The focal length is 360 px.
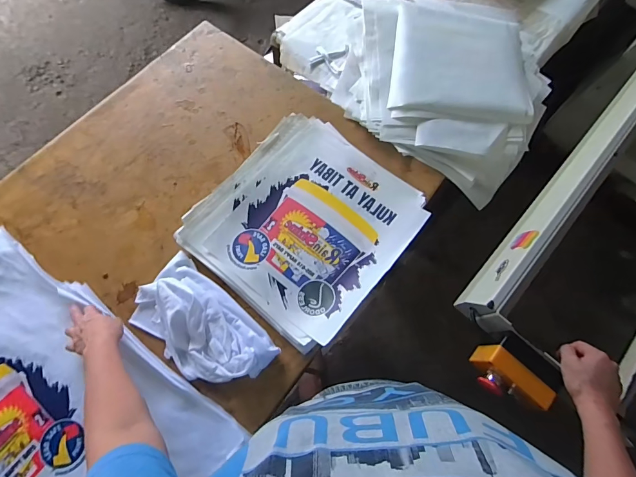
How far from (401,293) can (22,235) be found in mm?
1157

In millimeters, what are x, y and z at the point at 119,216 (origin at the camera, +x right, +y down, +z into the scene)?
(-418, -47, 760)

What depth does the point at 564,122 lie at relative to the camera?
1.413 metres

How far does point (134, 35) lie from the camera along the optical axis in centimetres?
197.5

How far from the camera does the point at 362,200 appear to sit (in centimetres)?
77.9

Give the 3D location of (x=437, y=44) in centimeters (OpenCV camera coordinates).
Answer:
(29.9, -48.3, 90.2)

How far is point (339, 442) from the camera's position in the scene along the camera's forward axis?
0.299 m

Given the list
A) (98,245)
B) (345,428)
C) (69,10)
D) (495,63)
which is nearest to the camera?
(345,428)

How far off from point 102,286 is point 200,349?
0.240 meters

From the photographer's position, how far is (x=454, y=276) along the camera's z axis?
138.4cm

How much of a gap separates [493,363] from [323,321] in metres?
0.290

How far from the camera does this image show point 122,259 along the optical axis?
0.733 meters

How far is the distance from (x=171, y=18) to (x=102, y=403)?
7.306ft

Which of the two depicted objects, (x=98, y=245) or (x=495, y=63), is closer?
(x=98, y=245)

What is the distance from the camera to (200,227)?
739mm

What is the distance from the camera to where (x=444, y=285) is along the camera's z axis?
1384mm

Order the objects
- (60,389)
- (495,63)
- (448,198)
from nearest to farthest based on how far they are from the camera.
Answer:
1. (60,389)
2. (495,63)
3. (448,198)

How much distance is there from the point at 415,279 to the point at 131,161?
1.052m

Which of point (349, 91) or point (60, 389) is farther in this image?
point (349, 91)

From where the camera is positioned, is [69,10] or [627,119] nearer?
[627,119]

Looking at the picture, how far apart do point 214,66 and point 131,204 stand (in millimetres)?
408

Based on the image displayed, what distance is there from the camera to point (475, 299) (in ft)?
2.016

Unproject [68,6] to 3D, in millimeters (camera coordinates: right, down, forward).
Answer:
(-1437, -1334, 2080)
